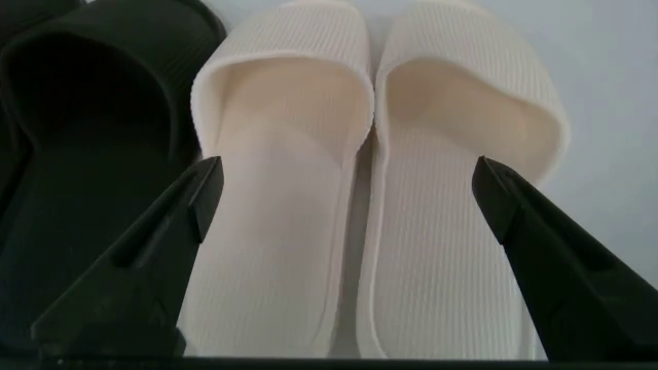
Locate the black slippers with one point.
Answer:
(83, 154)

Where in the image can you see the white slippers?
(278,236)

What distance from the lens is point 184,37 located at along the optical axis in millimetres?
203
